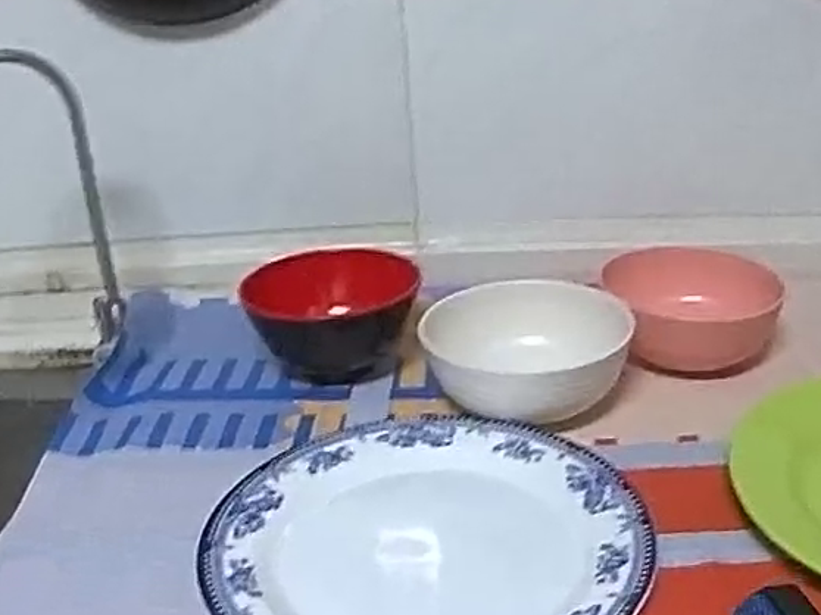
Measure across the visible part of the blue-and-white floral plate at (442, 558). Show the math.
True size ≈ 21.5 cm
Edges: (197, 564), (654, 564)
Apparent size = 654 − 197 = 457 px
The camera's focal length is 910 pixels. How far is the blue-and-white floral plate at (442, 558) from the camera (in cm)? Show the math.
Distance = focal length × true size / apparent size = 910 × 21.5 / 457 = 42.8 cm
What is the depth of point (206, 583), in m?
0.404
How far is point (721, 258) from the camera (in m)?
0.613
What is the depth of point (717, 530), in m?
0.423
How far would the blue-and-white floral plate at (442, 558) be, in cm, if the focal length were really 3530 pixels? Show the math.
Distance = focal length × true size / apparent size = 3530 × 21.5 / 457 = 166.1 cm
